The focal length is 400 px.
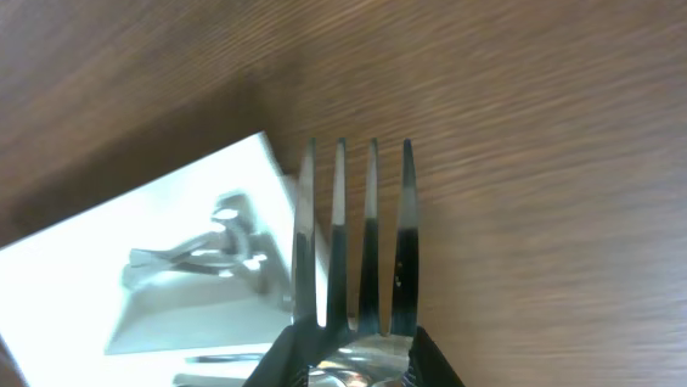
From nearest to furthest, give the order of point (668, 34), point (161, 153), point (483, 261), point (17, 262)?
point (668, 34), point (483, 261), point (161, 153), point (17, 262)

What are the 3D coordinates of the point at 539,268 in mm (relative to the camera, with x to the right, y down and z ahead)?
(101, 39, 201)

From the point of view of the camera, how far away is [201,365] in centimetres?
35.3

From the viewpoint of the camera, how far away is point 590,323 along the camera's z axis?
198 mm

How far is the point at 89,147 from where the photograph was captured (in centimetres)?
33.3

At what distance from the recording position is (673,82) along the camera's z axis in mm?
155

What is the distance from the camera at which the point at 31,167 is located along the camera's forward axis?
383 millimetres

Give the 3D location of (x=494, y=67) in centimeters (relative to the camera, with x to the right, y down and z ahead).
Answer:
(7.0, -5.8, 18.2)

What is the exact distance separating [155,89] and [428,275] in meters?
0.224

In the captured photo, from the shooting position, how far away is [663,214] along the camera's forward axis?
170 mm

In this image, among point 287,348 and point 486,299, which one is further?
point 486,299

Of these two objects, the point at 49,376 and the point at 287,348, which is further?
the point at 49,376

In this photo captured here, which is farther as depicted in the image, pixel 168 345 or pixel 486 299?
pixel 168 345

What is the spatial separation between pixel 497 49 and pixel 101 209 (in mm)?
261

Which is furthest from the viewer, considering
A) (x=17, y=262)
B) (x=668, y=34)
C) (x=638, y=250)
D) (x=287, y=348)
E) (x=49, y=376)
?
(x=49, y=376)

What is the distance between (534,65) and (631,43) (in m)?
0.036

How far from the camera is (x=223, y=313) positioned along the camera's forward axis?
0.991 feet

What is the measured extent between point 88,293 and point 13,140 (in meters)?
0.162

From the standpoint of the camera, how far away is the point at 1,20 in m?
0.333

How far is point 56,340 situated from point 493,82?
501 millimetres

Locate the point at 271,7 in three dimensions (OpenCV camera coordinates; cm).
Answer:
(-4.0, -10.3, 22.1)

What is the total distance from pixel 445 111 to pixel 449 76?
0.017m

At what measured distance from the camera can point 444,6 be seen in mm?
183
